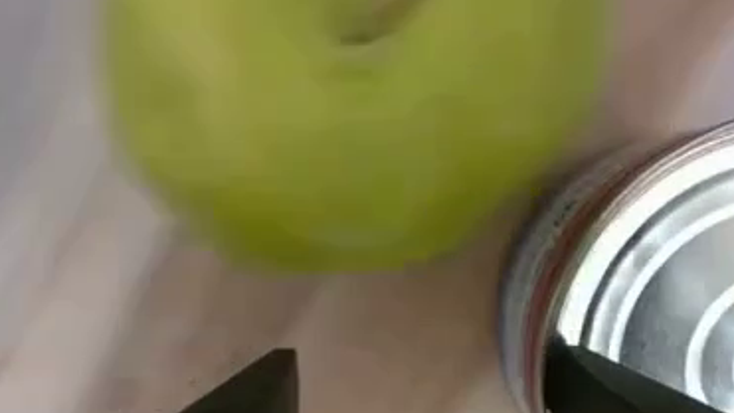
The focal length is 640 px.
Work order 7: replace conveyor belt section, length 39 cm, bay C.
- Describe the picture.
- A blurry close-up shows a green apple beside a metal can on a brownish surface, with dark gripper tips at the bottom edge.
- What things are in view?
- A green apple, a metal can and dark gripper tips
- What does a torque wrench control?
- How tightly a fastener is turned
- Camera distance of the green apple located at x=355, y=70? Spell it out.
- Seven centimetres.
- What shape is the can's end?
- Round, with concentric rings
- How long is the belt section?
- 39 cm
